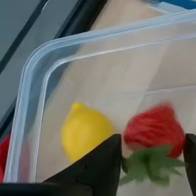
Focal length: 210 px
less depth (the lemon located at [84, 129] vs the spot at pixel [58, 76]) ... lemon located at [84, 129]
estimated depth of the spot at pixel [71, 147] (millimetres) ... 161
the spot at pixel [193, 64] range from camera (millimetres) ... 188
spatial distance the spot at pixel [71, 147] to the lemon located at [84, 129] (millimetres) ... 17
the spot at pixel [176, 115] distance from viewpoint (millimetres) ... 177
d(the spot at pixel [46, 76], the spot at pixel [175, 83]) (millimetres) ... 113
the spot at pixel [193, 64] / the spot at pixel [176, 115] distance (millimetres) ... 53
